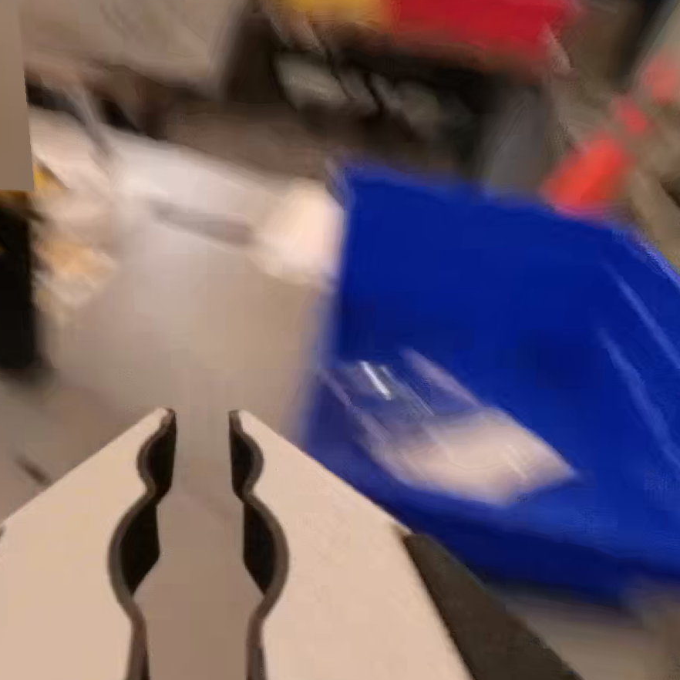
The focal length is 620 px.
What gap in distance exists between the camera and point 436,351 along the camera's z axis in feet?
1.603

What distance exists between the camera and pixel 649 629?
305 mm

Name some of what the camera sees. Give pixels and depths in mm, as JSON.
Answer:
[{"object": "blue bin", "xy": [553, 378], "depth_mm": 497}]

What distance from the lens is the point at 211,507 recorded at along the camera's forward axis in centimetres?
29.1

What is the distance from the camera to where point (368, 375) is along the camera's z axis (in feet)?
1.423

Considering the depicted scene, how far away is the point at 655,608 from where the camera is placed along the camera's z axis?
320 millimetres

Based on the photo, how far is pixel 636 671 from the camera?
0.921ft

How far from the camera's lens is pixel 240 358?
41.6cm
